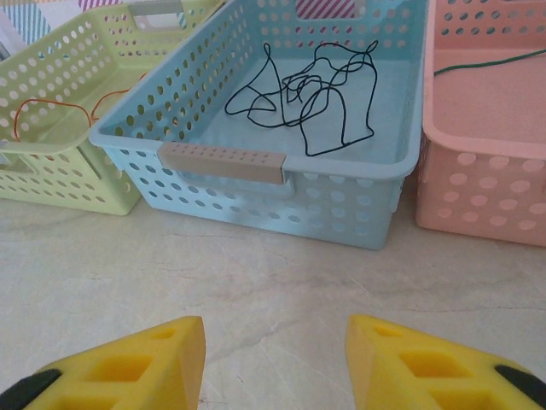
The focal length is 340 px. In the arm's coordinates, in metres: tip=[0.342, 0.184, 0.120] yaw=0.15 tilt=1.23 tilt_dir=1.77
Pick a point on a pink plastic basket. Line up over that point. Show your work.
Pink plastic basket: pixel (482, 171)
Spot straight below the gripper: below the picture
Error right in the picture ~ 0.103 m
Error up in the picture ~ 0.091 m
Picture right, in the arm's axes = (cos(yaw), sin(yaw)) = (cos(0.15), sin(0.15)) = (0.989, 0.149)
Picture up, in the arm's axes = (-sin(yaw), cos(yaw)) = (-0.149, 0.989)
Move = error right * picture right + error up * picture up = 0.103 * (0.989, 0.149) + 0.091 * (-0.149, 0.989) = (0.088, 0.105) m
Target = tip + move = (0.342, 0.184) + (0.088, 0.105) = (0.430, 0.289) m
Distance to move = sqrt(0.088**2 + 0.105**2) = 0.137 m
Lined up already (within 0.02 m)? 0.137 >= 0.02, so no
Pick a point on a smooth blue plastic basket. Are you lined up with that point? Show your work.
Smooth blue plastic basket: pixel (230, 172)
Spot straight below the gripper: below the picture
Error right in the picture ~ -0.028 m
Error up in the picture ~ 0.105 m
Picture right, in the arm's axes = (cos(yaw), sin(yaw)) = (cos(0.15), sin(0.15)) = (0.989, 0.149)
Picture up, in the arm's axes = (-sin(yaw), cos(yaw)) = (-0.149, 0.989)
Move = error right * picture right + error up * picture up = -0.028 * (0.989, 0.149) + 0.105 * (-0.149, 0.989) = (-0.043, 0.100) m
Target = tip + move = (0.342, 0.184) + (-0.043, 0.100) = (0.299, 0.284) m
Distance to move = sqrt((-0.043)**2 + 0.100**2) = 0.109 m
Lined up (within 0.02 m)? 0.109 >= 0.02, so no
